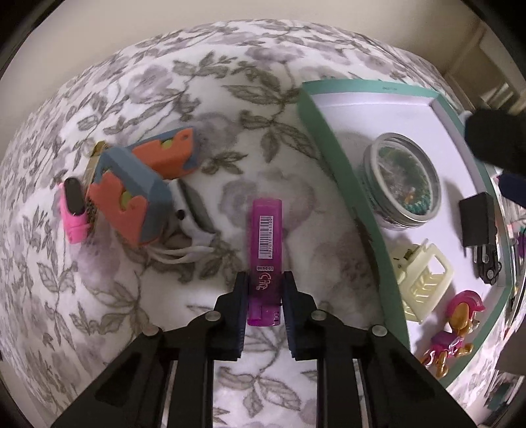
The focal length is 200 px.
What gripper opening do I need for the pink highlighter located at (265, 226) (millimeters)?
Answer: I'd put it at 19 mm.
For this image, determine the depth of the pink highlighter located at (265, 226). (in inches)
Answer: It's 4.8 in away.
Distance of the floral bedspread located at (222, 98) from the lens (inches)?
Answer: Its depth is about 6.2 in.
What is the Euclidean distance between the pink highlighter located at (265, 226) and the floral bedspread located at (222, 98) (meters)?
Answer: approx 0.128 m
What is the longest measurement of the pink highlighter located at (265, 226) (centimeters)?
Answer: Around 8.0 cm, longest side.
